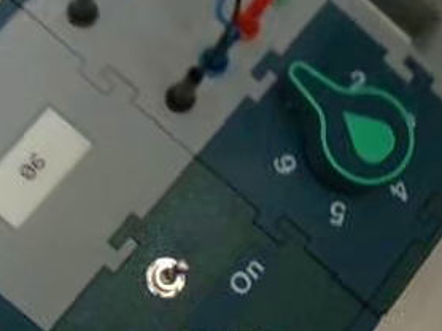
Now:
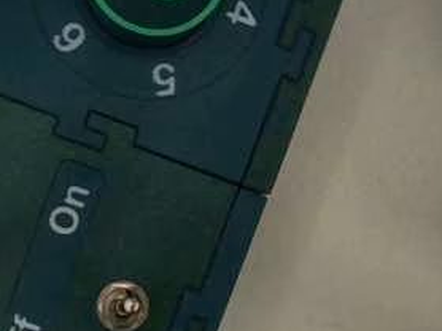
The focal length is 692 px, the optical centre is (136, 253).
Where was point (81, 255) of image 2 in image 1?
[245, 311]
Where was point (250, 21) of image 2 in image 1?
[403, 197]
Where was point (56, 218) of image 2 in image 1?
[235, 279]
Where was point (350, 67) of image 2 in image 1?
[432, 266]
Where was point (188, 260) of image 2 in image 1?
out of view
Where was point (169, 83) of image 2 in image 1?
[339, 216]
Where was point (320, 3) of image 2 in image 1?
out of view
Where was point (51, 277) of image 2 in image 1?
[217, 319]
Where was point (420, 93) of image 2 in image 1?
out of view
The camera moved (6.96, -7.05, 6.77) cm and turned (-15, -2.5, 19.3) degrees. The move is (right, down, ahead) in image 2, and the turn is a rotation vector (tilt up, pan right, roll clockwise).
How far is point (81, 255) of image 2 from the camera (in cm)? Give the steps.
Match in image 1: (245, 311)
Lens distortion: small
With the camera's turn undone = (245, 311) rotated by (15, 2.5, -19.3) degrees = (261, 86)
Disparity in x = 261 − 81 = 180 px
Pixels from centre = 261 − 136 = 125 px
Depth = (focal length × move right − pixels from centre × move ahead) ÷ disparity = (692 × 6.96 − 125 × 6.77) ÷ 180 = (4816.32 − 846.25) ÷ 180 = 3970.07 ÷ 180 = 22.1 cm
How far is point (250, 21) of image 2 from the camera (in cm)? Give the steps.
Match in image 1: (403, 197)
Lens distortion: small
With the camera's turn undone = (403, 197) rotated by (15, 2.5, -19.3) degrees = (391, -95)
Disparity in x = 391 − 250 = 141 px
Pixels from centre = 391 − 136 = 255 px
Depth = (focal length × move right − pixels from centre × move ahead) ÷ disparity = (692 × 6.96 − 255 × 6.77) ÷ 141 = (4816.32 − 1726.35) ÷ 141 = 3089.97 ÷ 141 = 21.9 cm
